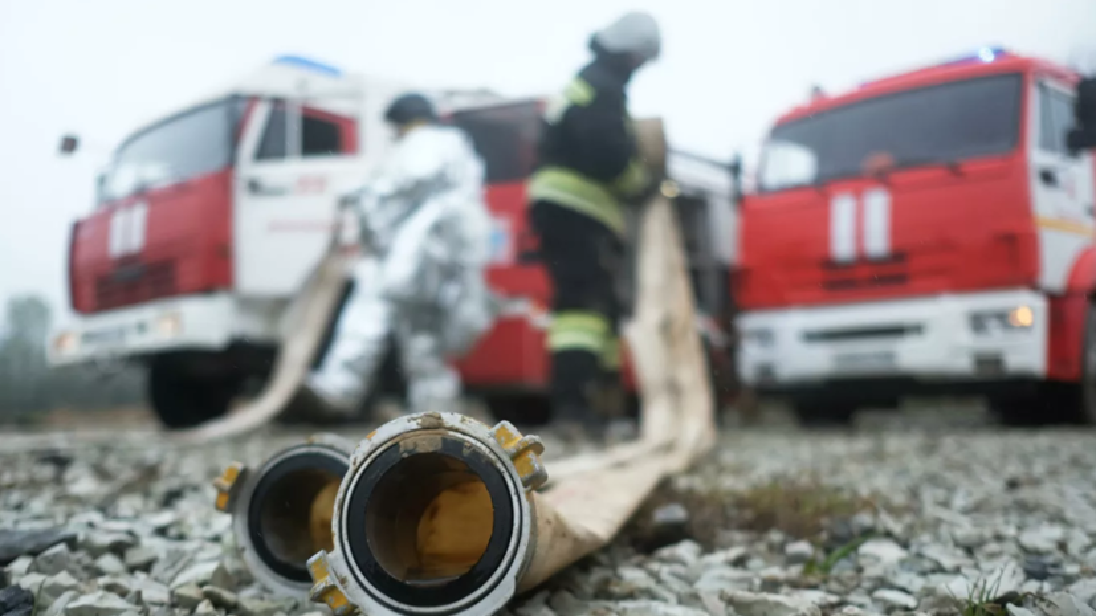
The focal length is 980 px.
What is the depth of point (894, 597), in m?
1.667
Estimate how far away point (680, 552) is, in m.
2.014
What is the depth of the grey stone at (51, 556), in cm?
172.0
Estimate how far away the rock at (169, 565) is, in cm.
181.0
